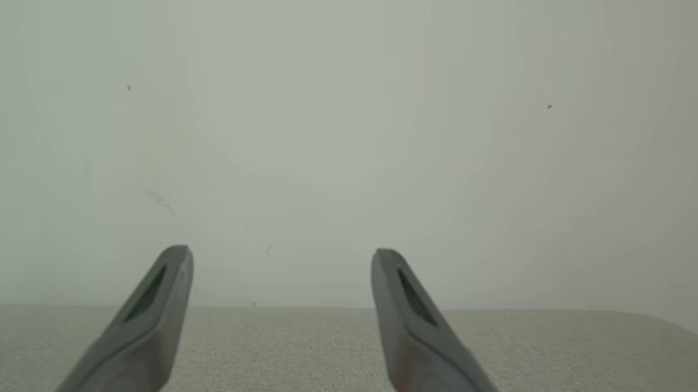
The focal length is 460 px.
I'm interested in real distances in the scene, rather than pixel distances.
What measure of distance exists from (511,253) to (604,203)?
138 millimetres

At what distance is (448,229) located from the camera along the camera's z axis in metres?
0.684

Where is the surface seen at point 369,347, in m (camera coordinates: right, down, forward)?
(0.018, 0.136, 0.417)

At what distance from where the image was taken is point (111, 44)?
1.970 ft

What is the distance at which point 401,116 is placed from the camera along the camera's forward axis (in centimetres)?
63.8

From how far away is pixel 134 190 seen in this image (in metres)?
0.655

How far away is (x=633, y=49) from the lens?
2.037 ft

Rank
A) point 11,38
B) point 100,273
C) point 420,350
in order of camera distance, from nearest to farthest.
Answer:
point 420,350, point 11,38, point 100,273

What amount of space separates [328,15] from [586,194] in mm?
426

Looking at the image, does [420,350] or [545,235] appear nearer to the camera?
[420,350]

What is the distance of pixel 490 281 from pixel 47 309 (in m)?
0.589

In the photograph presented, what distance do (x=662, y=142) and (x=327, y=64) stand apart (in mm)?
454

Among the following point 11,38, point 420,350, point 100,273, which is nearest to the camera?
point 420,350

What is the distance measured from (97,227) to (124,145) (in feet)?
0.464

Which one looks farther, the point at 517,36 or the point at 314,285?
the point at 314,285

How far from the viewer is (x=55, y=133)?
63.0 centimetres

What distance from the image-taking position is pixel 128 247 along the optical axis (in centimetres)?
68.0

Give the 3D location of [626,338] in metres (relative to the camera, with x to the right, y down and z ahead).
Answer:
(0.264, 0.137, 0.473)

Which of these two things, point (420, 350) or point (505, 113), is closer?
point (420, 350)

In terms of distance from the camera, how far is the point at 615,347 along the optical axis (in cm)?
44.8

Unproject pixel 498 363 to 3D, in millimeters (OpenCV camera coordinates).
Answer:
(124, 141, 406)

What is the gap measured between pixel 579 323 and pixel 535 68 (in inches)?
12.60

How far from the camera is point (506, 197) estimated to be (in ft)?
2.207
